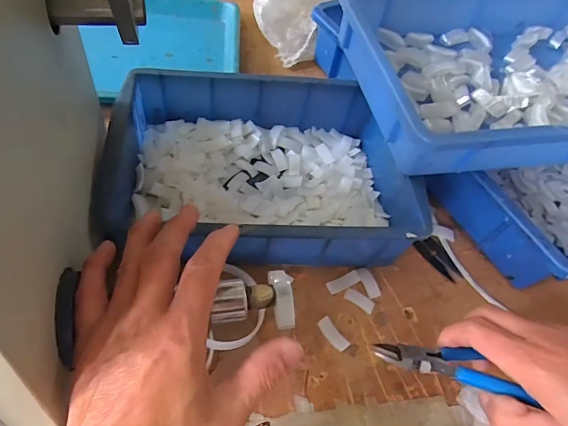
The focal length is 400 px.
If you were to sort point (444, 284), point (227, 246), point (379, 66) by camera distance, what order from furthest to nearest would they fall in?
point (444, 284) → point (379, 66) → point (227, 246)

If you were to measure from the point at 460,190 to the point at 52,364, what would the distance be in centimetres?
41.2

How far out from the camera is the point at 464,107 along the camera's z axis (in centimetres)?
44.1

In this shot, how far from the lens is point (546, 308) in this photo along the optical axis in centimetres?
44.3

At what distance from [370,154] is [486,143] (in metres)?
0.153

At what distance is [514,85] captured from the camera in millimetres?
467

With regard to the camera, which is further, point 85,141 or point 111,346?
point 85,141

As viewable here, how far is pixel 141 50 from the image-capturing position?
0.570 m

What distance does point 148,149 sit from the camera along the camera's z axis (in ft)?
1.435

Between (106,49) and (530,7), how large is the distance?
573 millimetres

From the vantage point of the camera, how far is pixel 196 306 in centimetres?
21.5

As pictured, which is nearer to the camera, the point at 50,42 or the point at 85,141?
the point at 50,42

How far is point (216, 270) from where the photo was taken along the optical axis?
0.230 meters

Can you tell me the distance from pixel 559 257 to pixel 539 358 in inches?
5.94

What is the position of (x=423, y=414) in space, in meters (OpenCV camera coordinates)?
(0.118, 0.172, 0.359)

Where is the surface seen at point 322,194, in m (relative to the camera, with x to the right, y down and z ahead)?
(0.041, -0.021, 0.454)

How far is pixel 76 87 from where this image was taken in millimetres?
308

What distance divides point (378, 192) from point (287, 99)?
0.488 feet

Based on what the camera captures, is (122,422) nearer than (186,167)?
Yes

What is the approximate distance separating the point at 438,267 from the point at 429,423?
6.10 inches

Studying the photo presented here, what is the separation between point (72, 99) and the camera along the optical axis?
292mm

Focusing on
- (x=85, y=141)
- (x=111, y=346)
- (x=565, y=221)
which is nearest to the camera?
(x=111, y=346)

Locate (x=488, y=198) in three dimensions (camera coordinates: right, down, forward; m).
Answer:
(0.199, -0.015, 0.416)
